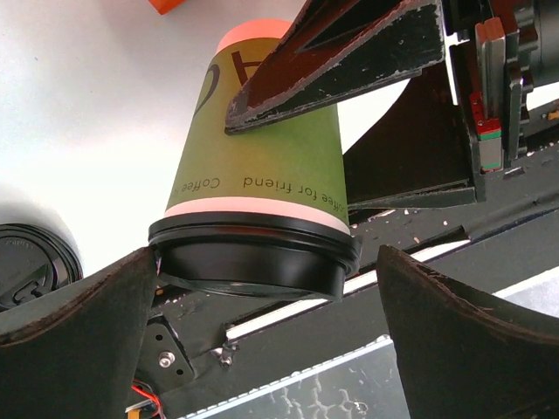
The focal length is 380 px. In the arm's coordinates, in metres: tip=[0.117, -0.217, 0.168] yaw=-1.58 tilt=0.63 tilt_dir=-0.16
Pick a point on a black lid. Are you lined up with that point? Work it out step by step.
Black lid: pixel (12, 262)
Spot straight below the gripper: (266, 255)
Gap right in the image ~ -0.182 m
Gap up in the image ~ -0.057 m
Image right, in the arm's axes = (cos(yaw), sin(yaw)) = (cos(-1.58), sin(-1.58)) = (-0.009, -1.000)
Image up, in the arm's axes = (-sin(yaw), cos(yaw)) = (1.000, -0.009)
Move = gap right * image right + gap up * image up = -0.182 * (-0.009, -1.000) + (-0.057) * (1.000, -0.009) = (-0.055, 0.183) m
New position = tip + move = (0.117, -0.217) + (-0.055, 0.183) = (0.062, -0.034) m
Length of the move = sqrt((-0.055)**2 + 0.183**2) = 0.191 m
Lined up (within 0.02 m)? 0.191 >= 0.02, so no
